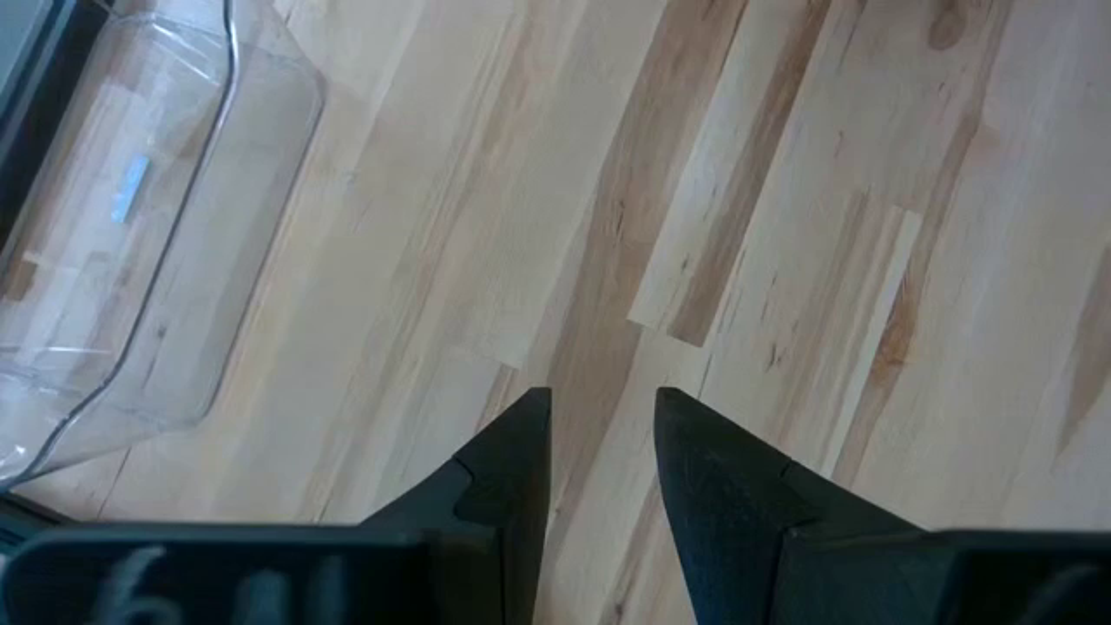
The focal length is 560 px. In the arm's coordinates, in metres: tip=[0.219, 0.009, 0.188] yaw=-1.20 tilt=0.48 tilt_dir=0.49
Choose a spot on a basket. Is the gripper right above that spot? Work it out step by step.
Basket: at (141, 261)
Going straight down, the gripper lands at: (601, 399)
Gap right in the picture ≈ -0.269 m
Gap up in the picture ≈ 0.080 m
Picture right, in the arm's axes = (cos(yaw), sin(yaw)) = (cos(-1.20), sin(-1.20)) = (0.362, -0.932)
Picture up, in the arm's axes = (-sin(yaw), cos(yaw)) = (0.932, 0.362)
Move = gap right × picture right + gap up × picture up = -0.269 × (0.362, -0.932) + 0.080 × (0.932, 0.362) = (-0.023, 0.280) m
Target = tip + move = (0.219, 0.009) + (-0.023, 0.280) = (0.196, 0.289) m
Distance to move = √((-0.023)² + 0.280²) = 0.281 m
Lined up (within 0.02 m)? 0.281 ≥ 0.02, so no
